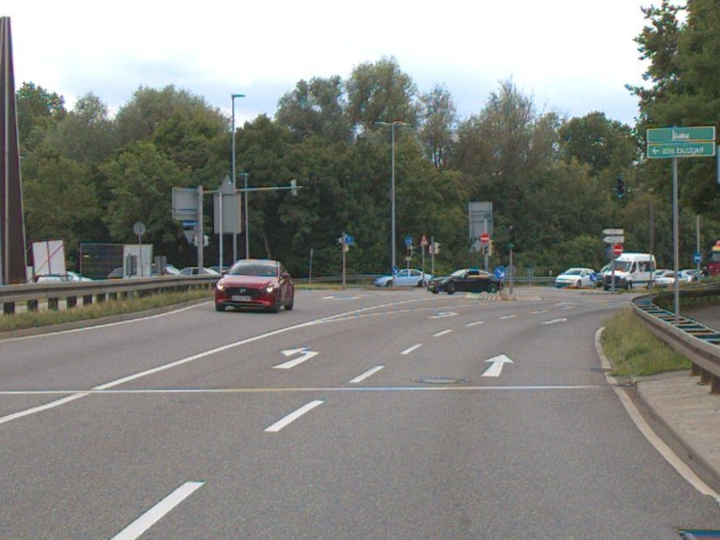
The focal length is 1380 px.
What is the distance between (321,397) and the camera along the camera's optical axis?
51.2ft

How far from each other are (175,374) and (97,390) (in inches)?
95.1

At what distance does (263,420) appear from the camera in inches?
514

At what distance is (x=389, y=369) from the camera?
65.9ft

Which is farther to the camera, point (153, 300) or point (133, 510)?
point (153, 300)

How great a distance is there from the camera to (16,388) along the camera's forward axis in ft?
52.1

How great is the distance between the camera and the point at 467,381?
1828 cm

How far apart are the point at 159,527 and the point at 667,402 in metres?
8.95

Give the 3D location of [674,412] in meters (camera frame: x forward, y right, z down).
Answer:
(14.36, 3.30, 1.42)

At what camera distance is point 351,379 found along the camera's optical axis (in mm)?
18391

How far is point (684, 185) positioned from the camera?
39887 millimetres

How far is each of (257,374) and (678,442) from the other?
775 centimetres

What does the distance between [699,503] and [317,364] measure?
1203 centimetres

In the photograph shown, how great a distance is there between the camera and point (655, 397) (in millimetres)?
16012

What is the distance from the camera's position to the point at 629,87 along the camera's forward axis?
54474 mm

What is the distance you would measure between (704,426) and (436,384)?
5.46 meters

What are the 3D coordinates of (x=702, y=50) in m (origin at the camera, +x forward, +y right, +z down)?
(43.77, 10.97, -6.70)

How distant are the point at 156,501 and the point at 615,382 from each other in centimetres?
1115

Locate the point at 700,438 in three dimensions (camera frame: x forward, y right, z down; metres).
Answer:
(12.02, 2.99, 1.41)
